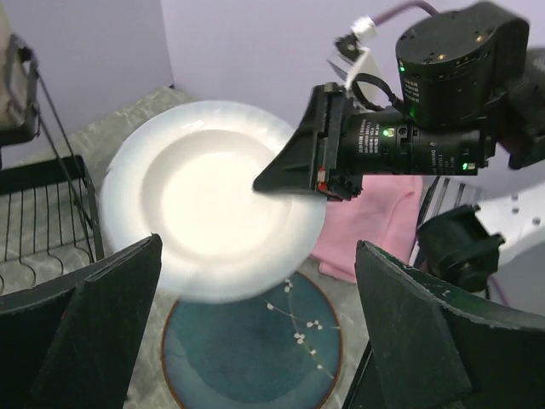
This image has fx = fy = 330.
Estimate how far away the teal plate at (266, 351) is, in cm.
39.5
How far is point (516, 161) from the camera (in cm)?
25.1
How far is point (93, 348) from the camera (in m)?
0.092
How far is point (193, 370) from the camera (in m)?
0.377
